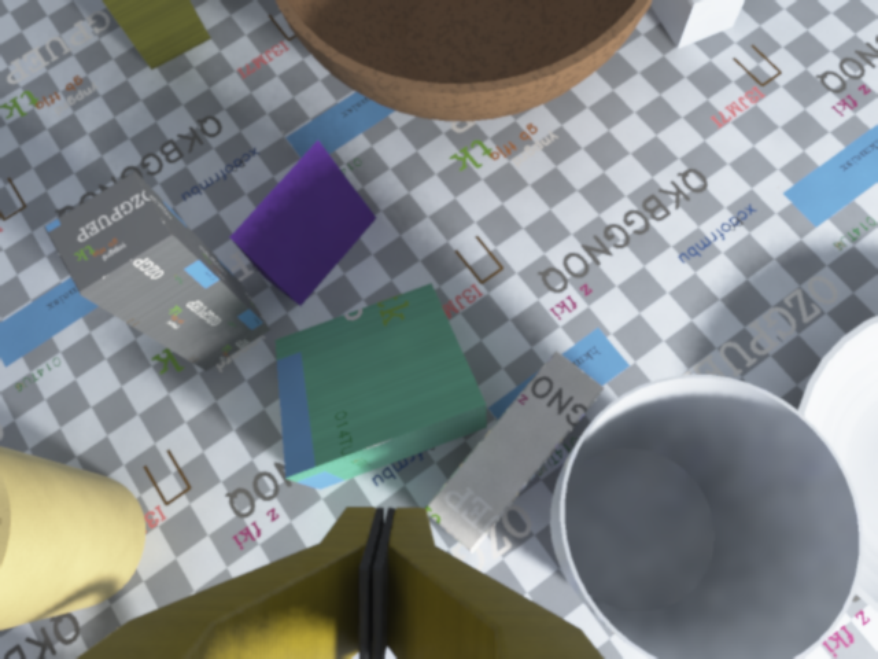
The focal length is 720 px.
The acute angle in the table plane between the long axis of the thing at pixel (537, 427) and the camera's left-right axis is 49°.
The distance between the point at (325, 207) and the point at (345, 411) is 11.1 centimeters.
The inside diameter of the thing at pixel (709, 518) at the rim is 8.7 centimeters.
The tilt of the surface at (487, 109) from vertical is 15°.
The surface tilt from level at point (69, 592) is 87°.
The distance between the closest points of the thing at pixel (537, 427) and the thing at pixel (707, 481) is 0.8 centimeters.
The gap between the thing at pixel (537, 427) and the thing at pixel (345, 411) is 0.6 centimeters.
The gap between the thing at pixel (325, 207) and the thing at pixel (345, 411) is 1.3 centimeters.
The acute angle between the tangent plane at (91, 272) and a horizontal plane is 0°.
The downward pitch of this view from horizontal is 73°.
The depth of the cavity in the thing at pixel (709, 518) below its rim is 12.1 centimeters.
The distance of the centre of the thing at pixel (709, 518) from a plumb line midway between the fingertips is 8.6 centimeters.
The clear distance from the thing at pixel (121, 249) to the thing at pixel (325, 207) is 1.2 centimeters.
